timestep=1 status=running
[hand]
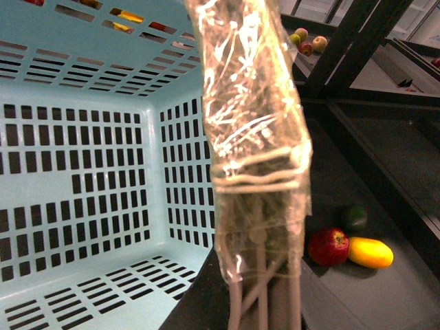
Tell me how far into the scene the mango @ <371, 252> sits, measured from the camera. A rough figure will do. 596mm
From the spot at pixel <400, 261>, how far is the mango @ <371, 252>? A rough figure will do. 147mm
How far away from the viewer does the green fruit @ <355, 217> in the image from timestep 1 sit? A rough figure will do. 663mm
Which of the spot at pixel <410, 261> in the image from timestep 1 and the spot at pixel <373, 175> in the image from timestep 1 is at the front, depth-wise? the spot at pixel <410, 261> in the image from timestep 1
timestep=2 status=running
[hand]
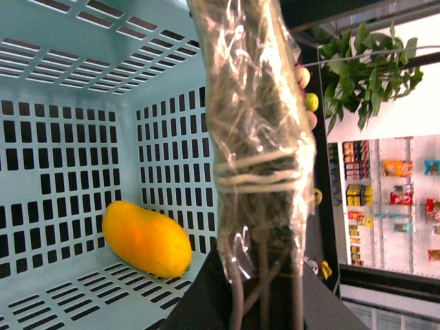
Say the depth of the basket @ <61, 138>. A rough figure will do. 309mm
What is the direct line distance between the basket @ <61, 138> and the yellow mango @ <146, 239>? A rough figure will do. 150mm
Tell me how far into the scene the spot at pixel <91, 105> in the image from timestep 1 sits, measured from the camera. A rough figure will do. 314mm
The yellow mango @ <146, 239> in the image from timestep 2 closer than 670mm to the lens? yes
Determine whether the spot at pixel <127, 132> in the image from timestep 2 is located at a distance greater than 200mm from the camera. yes
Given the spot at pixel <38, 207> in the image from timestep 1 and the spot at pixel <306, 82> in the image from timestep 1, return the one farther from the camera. the spot at pixel <306, 82> in the image from timestep 1
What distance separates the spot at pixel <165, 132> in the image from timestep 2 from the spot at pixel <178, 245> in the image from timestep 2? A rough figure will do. 141mm
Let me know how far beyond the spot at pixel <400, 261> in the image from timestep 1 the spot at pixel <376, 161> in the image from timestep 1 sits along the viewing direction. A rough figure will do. 155mm
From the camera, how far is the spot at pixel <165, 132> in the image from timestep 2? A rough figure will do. 352mm
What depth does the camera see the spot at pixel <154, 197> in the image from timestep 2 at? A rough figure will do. 375mm
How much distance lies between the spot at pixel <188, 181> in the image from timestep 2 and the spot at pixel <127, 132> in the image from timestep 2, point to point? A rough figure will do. 113mm
